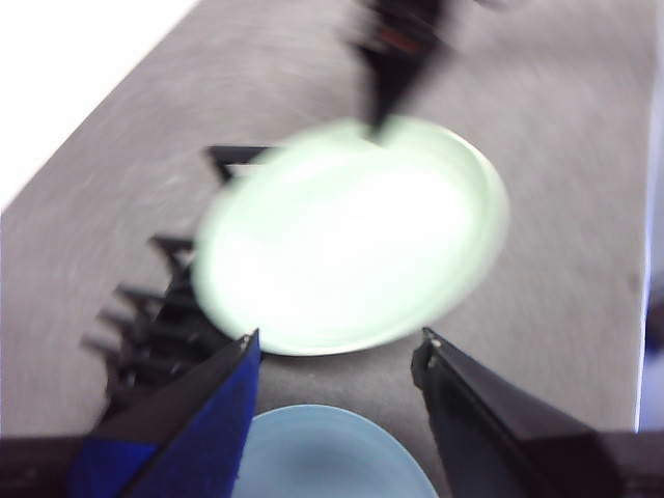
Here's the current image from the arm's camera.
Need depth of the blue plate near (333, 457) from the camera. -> 31.8 cm
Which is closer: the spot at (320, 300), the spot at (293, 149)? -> The spot at (320, 300)
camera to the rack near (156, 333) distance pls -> 34.5 cm
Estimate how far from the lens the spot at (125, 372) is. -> 38.9 cm
